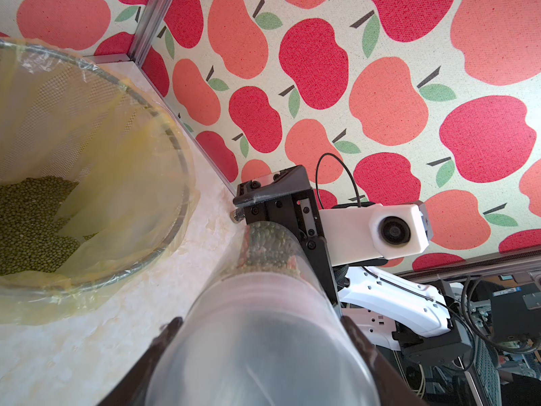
Prompt: Looking at this photo, what's the depth of pixel <443, 14>? [millimetres] Answer in JSON.
Response: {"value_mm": 423}

Prompt: Verify: pixel <351, 247> has smaller depth from the camera than pixel <405, 80>. Answer in JSON.
Response: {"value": true}

Prompt: From the camera, how far is pixel <344, 183>? [millimetres] Answer in JSON.
Response: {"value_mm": 656}

Prompt: Camera-wise, pixel <451, 210> or pixel <422, 274>, which is closer? Answer in JSON.
Response: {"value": "pixel <451, 210>"}

Prompt: how far is it pixel <3, 262> to pixel <451, 210>
[millimetres] Answer in JSON.
Response: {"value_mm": 885}

Prompt: Pixel <3, 262> is how far from the camera? [millimetres] Answer in JSON.
Response: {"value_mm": 301}

Prompt: If you measured straight from pixel <443, 14> to pixel <351, 247> with a ruler, what would you get? [millimetres] Answer in JSON.
Response: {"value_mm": 487}

